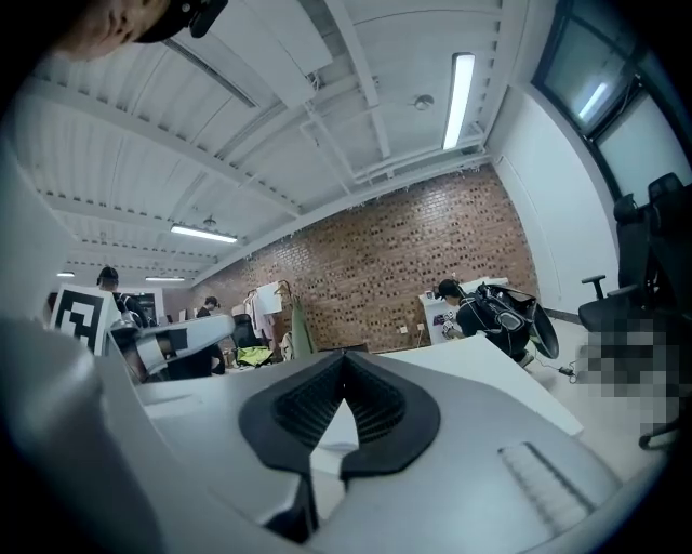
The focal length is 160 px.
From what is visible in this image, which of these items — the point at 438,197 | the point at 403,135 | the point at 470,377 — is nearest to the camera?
the point at 470,377

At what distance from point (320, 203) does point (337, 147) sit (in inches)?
55.00

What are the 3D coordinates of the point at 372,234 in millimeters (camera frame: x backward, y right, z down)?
(-2443, 432, -585)

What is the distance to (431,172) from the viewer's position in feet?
6.731

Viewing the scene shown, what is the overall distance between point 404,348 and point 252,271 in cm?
338.1

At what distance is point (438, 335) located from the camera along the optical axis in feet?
5.760

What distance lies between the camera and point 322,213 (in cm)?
276.9

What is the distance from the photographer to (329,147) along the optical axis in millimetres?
1784

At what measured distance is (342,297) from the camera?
2.577 m

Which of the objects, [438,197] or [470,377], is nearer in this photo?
[470,377]

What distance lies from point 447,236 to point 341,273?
1.673 meters

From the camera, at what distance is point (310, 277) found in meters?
2.808

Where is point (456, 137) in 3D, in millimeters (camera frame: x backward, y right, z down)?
(-1343, 1302, -1556)

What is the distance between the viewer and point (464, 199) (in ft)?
6.421

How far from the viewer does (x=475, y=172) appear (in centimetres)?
188.6

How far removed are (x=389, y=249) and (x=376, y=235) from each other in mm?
295

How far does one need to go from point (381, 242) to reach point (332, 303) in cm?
123.2

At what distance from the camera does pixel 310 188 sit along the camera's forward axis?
2.559m

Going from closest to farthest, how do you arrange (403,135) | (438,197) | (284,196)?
1. (403,135)
2. (438,197)
3. (284,196)

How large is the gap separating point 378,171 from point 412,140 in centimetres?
67.4

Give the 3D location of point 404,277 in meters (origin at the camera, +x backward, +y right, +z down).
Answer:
(-2.239, 0.862, 0.072)

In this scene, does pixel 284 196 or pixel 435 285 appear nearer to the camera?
pixel 435 285
